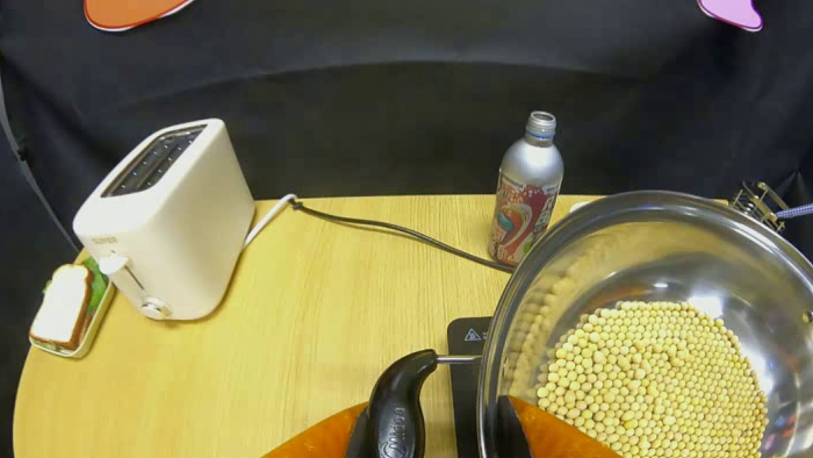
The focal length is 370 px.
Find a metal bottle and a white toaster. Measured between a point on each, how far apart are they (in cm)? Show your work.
Metal bottle: pixel (527, 191), depth ≈ 32.9 cm
White toaster: pixel (168, 217), depth ≈ 25.4 cm
Difference in the image plane ≈ 31.5 cm
Depth difference = 32.9 - 25.4 = 7.5 cm
Straight-line distance = sqrt(difference in the image plane^2 + depth difference^2) = sqrt(31.5^2 + 7.5^2) = 32.4 cm
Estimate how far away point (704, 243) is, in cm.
21.5
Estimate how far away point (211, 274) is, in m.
0.326
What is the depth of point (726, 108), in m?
0.490
